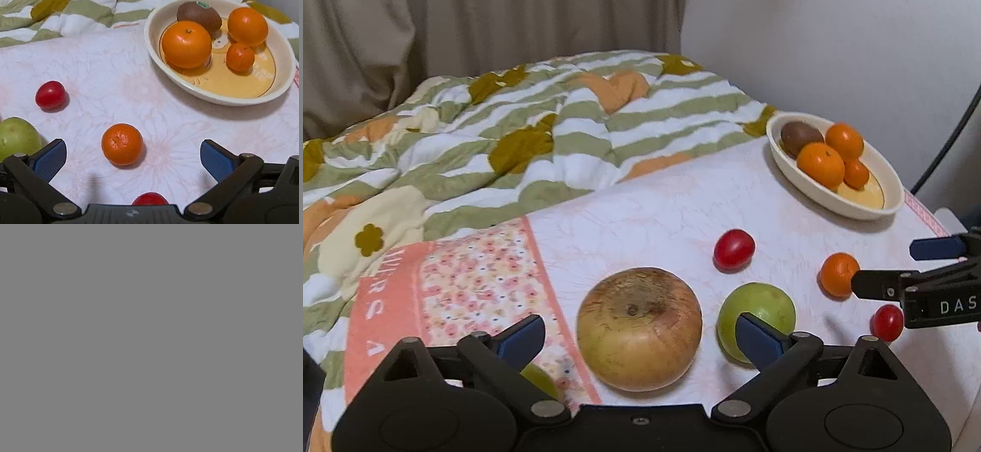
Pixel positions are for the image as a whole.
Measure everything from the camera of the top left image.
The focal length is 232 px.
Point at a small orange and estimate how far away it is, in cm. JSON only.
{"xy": [121, 143], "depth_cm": 19.0}
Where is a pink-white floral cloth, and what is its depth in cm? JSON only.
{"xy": [128, 83], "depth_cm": 26.7}
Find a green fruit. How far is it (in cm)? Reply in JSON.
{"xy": [14, 138], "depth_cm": 17.8}
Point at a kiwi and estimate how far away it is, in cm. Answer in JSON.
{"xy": [199, 15], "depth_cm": 28.1}
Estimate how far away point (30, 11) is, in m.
0.675
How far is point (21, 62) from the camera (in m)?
0.295
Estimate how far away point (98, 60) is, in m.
0.291
